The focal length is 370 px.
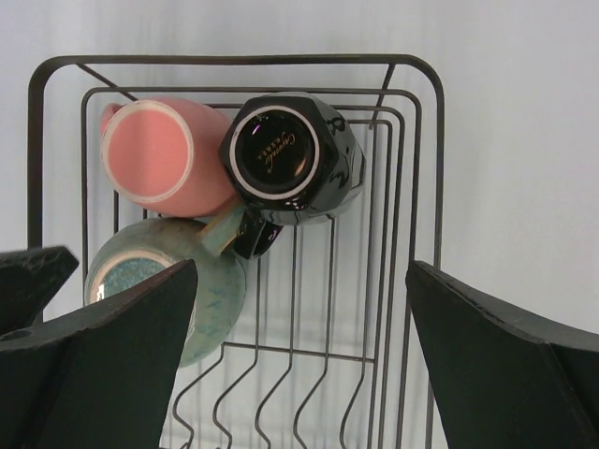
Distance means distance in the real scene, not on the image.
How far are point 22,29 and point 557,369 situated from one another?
473 mm

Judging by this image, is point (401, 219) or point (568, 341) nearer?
point (568, 341)

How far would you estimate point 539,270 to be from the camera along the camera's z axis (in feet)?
0.951

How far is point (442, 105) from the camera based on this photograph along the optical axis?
0.629ft

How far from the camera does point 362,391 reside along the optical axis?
0.318m

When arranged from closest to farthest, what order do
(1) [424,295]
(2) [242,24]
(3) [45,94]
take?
1. (1) [424,295]
2. (2) [242,24]
3. (3) [45,94]

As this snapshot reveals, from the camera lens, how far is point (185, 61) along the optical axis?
0.212 meters

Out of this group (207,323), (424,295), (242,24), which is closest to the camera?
(424,295)

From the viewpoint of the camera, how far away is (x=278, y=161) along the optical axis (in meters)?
0.185

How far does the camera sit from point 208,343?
0.238 metres

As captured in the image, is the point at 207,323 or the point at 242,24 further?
the point at 242,24

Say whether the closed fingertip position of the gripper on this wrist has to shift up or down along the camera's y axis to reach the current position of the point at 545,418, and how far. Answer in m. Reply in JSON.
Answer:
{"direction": "down", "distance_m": 0.018}

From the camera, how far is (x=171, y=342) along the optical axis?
4.80 inches

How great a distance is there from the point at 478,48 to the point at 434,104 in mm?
54

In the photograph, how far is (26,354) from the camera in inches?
2.36

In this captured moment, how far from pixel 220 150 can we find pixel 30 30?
304 millimetres

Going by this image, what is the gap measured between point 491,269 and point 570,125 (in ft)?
0.414

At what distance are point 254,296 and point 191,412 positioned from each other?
0.134 metres

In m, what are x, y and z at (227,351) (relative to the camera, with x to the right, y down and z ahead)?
(-0.070, 0.114, 0.335)

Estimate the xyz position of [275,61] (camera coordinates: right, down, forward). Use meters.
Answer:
(-0.016, -0.093, 0.204)

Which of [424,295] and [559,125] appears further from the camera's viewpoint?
[559,125]

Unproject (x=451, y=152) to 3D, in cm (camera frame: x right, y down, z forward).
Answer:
(12.0, -6.1, 29.5)

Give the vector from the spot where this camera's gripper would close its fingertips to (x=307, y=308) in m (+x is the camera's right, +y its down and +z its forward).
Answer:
(0.004, 0.054, 0.171)

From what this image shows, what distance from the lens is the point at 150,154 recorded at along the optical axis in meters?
0.203

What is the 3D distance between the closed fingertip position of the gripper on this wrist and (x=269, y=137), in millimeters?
73

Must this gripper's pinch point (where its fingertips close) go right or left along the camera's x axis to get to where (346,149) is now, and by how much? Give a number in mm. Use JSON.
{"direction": "right", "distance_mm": 24}
